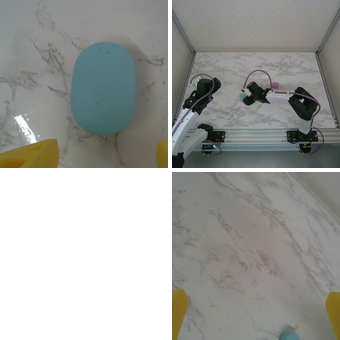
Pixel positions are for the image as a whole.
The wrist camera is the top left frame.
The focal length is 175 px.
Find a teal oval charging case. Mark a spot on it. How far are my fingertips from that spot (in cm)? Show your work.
Where the fingertips would meet: pixel (107, 147), depth ≈ 9.3 cm
Teal oval charging case: pixel (103, 88), depth ≈ 11.0 cm
Forward = object depth − fingertip depth = 11.0 − 9.3 = 1.7 cm
Right of the fingertips ≈ -0.3 cm
Down from the fingertips ≈ -3.1 cm
Straight-line distance = √(forward² + right² + down²) = √(1.7² + (-0.3)² + (-3.1)²) = 3.5 cm
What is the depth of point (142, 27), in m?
0.138
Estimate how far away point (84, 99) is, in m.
0.111
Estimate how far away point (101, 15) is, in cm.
14.4
